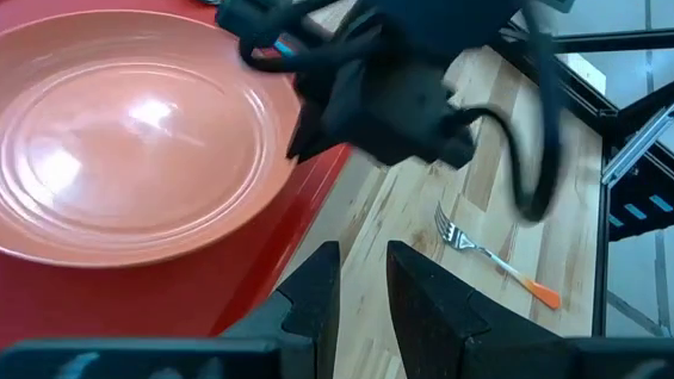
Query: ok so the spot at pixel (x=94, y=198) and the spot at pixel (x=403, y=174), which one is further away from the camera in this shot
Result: The spot at pixel (x=403, y=174), it's more distant.
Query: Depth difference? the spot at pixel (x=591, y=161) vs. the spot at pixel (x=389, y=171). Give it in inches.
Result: by 7.5 inches
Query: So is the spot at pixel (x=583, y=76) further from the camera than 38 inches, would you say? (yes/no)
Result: No.
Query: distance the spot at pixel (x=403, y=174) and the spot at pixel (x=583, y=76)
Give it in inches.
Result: Close to 20.7 inches.
